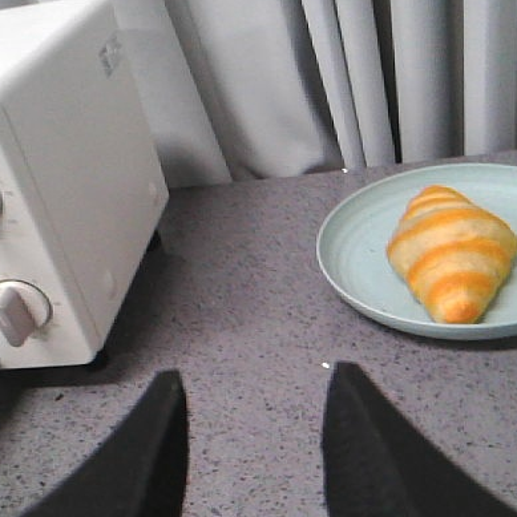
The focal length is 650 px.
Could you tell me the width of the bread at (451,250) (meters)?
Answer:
Probably around 0.079 m.
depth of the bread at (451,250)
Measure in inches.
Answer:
16.4 in or so.
